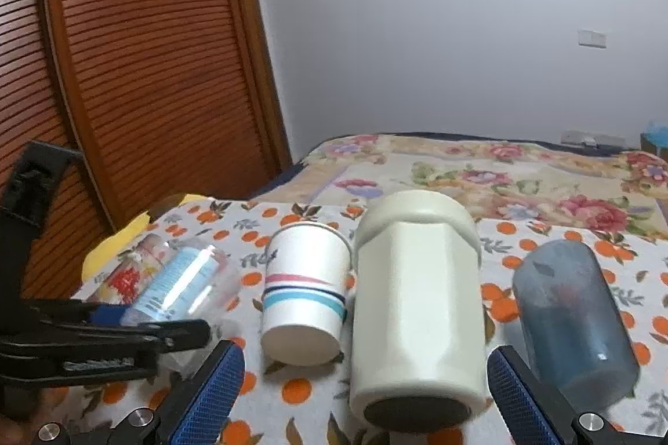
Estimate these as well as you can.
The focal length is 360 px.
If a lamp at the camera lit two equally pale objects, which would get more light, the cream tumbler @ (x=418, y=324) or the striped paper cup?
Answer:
The cream tumbler
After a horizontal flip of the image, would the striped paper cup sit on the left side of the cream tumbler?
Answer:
No
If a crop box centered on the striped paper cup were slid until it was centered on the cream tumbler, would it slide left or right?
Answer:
Right
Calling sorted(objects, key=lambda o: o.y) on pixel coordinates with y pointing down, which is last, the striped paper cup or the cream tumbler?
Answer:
The cream tumbler
